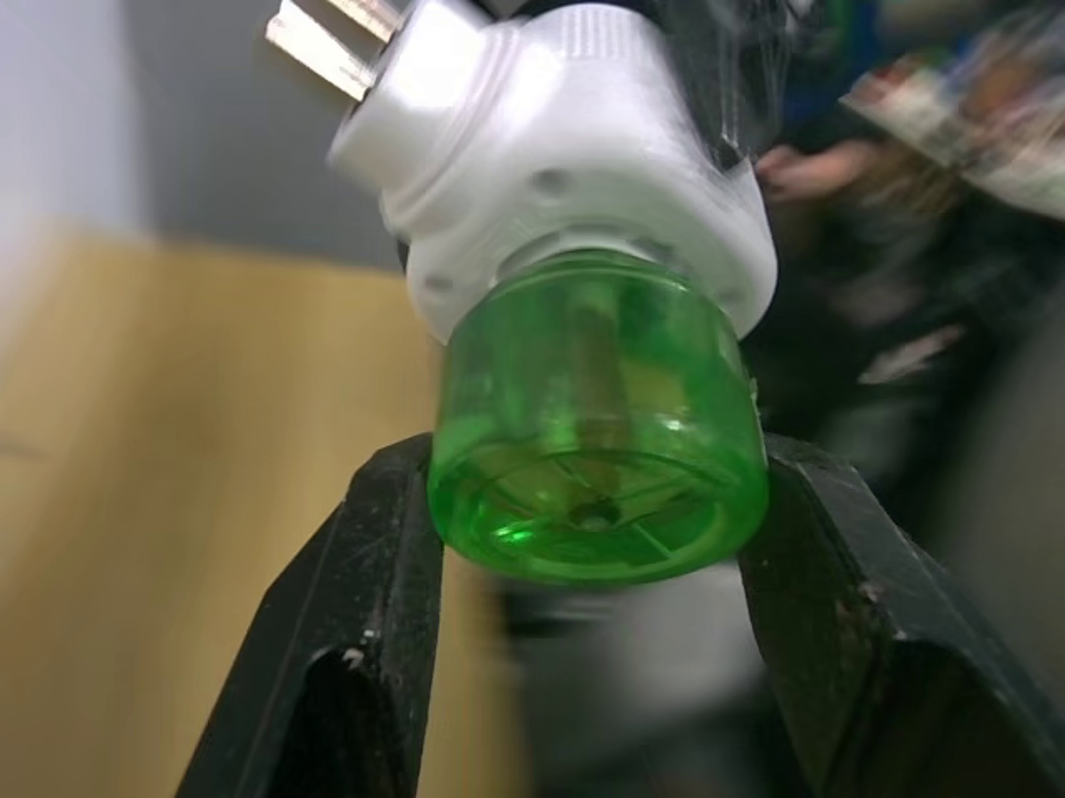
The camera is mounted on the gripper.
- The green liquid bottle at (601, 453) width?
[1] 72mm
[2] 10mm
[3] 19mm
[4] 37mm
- 4
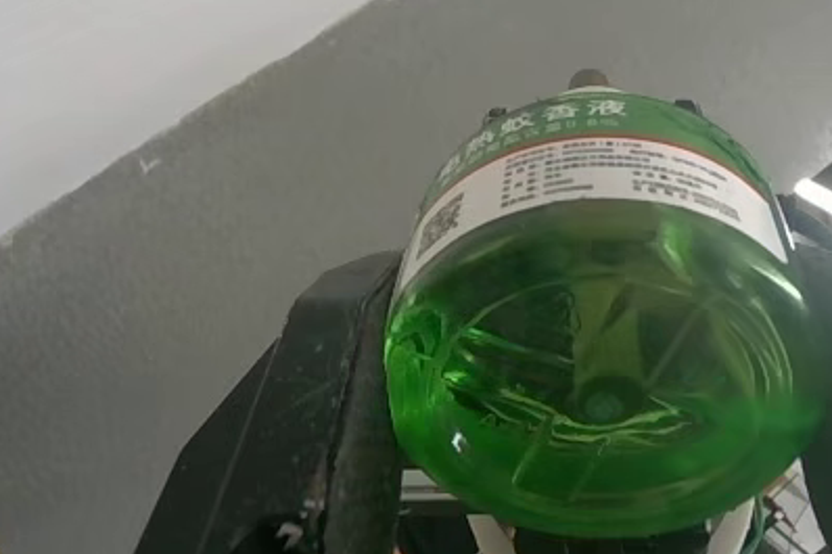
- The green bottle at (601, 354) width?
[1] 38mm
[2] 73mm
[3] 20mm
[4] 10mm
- 1
